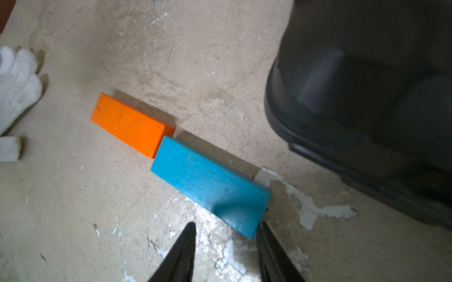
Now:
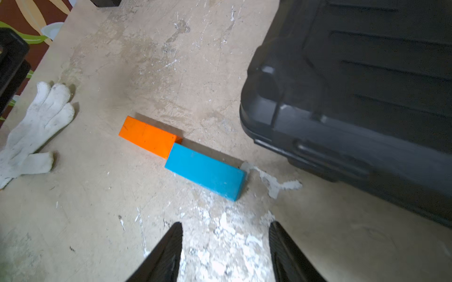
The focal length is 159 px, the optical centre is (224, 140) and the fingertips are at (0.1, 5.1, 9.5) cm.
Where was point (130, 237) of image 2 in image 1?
[107, 254]
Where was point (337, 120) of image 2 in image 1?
out of view
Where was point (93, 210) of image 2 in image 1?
[65, 212]
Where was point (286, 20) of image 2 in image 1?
out of view
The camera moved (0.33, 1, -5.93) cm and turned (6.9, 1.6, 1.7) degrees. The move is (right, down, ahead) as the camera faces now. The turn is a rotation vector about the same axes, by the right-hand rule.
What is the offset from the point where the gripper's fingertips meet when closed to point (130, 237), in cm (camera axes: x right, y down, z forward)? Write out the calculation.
Match in image 1: (107, 254)
Lens distortion: small
Without the rotation = (107, 254) rotated by (-6.9, -1.6, -1.7) degrees = (91, 293)
Shift in y = 293 - 237 = 56 px
Pixels from centre = 293 - 140 = 153 px
Depth = (focal length · move down - pixels from centre · move ahead) / shift = (159 · 1 - 153 · (-5.93)) / 56 = (159 - (-907.29)) / 56 = 1066.29 / 56 = 19.0 cm
Right of the camera ≈ -11.3 cm
Down from the camera ≈ 10.8 cm
Offset = (right, down, depth) - fingertips = (-11.3, 10.8, 19.0) - (0.1, 5.1, 9.5) = (-11.4, 5.7, 9.5) cm
Between the fingers? no
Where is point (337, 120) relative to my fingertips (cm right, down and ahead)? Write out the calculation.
Match in image 1: out of view, so can't triangulate
Depth ≈ 8.3 cm
Right of the camera = (x - centre x) · depth / focal length = (337 - 224) · 8.3 / 159 = 5.9 cm
Down from the camera = (y - centre y) · depth / focal length = (120 - 140) · 8.3 / 159 = -1.0 cm
Offset = (right, down, depth) - fingertips = (5.9, -1.0, 8.3) - (0.1, 5.1, 9.5) = (5.8, -6.1, -1.2) cm
Between the fingers? no
